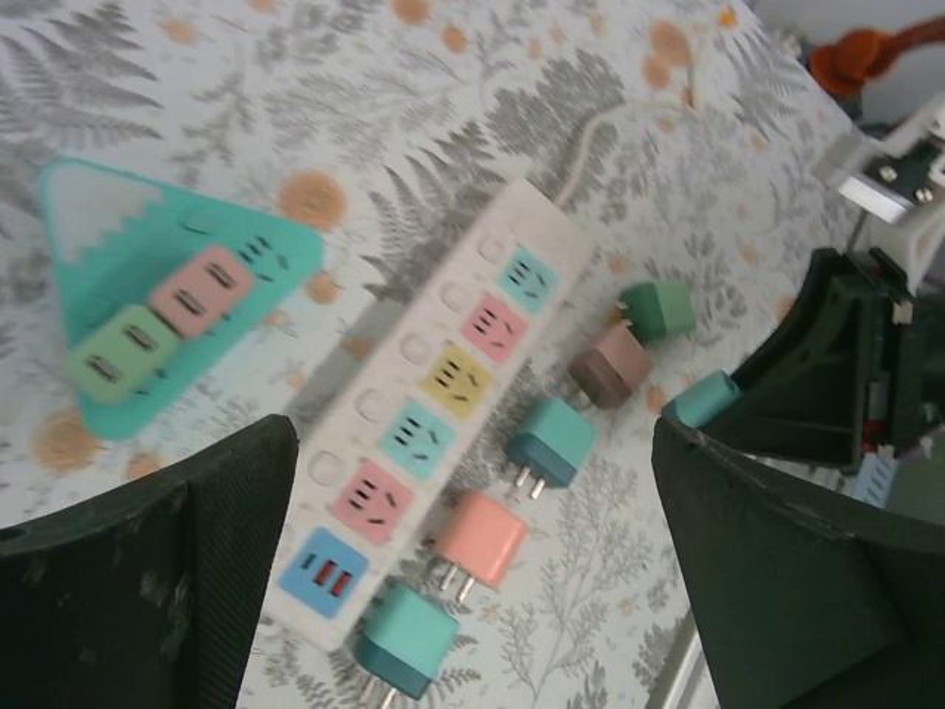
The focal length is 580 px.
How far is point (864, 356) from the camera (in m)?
0.270
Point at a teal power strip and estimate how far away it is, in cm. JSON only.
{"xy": [123, 229], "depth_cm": 27.8}
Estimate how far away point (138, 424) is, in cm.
27.4
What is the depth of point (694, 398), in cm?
33.7
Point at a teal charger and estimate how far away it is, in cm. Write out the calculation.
Position in the image: (552, 442)
Endpoints: (518, 428), (577, 470)
Size in pixels = √((577 - 518)² + (470 - 428)²) = 72 px
Real size ≈ 4.5 cm
Depth = focal length · real size / size in pixels = 580 · 4.5 / 72 = 36.2 cm
